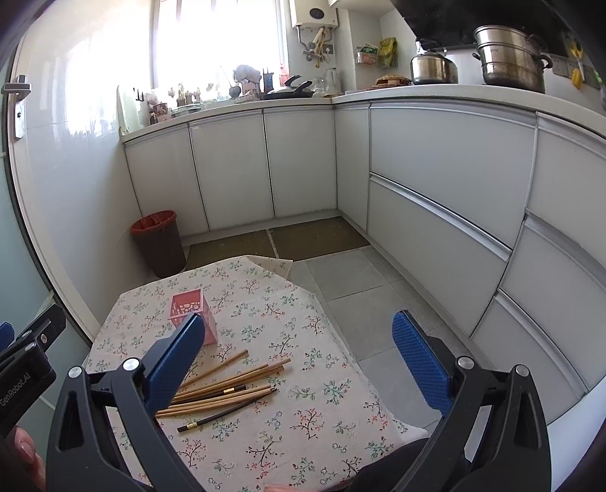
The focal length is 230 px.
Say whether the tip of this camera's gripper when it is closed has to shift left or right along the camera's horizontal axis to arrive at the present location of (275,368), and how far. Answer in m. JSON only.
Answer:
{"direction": "left", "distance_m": 0.045}

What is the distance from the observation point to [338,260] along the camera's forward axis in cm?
114.3

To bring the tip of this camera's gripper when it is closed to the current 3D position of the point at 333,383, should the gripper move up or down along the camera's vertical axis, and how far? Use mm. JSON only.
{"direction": "down", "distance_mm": 199}

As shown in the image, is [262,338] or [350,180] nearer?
[262,338]

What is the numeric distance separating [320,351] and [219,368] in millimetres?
202

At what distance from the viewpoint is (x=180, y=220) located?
4.113 feet

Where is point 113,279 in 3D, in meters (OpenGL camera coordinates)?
(-0.807, -0.130, -0.776)

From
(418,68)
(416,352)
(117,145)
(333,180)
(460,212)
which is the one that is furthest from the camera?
(333,180)

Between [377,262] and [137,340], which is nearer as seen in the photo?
[137,340]

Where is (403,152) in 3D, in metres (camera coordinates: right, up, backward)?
(0.376, 0.352, -0.732)

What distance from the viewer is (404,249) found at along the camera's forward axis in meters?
0.875

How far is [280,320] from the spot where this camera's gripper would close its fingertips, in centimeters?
39.4

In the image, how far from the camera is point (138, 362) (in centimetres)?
6.4

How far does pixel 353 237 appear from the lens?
131.2 cm

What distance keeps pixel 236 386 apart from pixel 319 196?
1.230 meters

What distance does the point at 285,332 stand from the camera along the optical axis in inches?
18.61

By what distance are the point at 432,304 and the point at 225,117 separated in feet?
4.274

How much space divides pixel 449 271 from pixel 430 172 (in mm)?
323

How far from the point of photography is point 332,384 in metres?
0.359

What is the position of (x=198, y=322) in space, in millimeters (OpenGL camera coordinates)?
(-49, -35, -104)

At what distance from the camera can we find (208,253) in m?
1.281

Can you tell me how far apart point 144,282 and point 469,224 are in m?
1.453

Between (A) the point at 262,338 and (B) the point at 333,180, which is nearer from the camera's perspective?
(A) the point at 262,338

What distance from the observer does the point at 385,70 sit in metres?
1.234

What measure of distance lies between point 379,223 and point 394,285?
290 mm

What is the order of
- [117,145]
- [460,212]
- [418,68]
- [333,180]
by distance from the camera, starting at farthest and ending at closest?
[333,180] > [117,145] > [418,68] > [460,212]

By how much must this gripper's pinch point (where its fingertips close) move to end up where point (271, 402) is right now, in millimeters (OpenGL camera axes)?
(-48, -225, -207)
